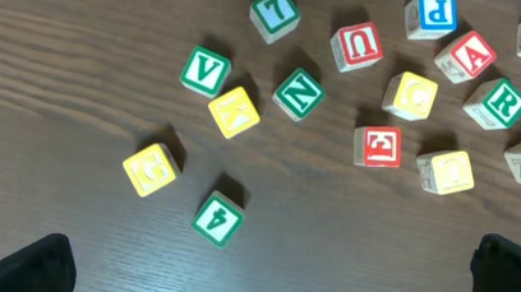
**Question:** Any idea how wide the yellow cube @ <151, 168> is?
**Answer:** 3.5 cm

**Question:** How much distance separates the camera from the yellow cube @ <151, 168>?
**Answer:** 30.7 cm

